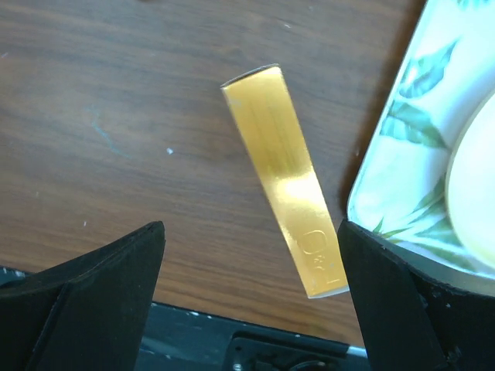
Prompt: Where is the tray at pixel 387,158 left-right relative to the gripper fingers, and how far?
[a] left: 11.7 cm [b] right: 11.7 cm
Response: [b] right: 11.7 cm

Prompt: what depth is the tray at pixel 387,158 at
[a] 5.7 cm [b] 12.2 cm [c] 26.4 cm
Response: [c] 26.4 cm

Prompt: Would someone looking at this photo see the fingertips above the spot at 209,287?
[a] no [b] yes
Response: [b] yes

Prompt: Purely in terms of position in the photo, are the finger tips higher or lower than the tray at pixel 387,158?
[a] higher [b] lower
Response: [b] lower

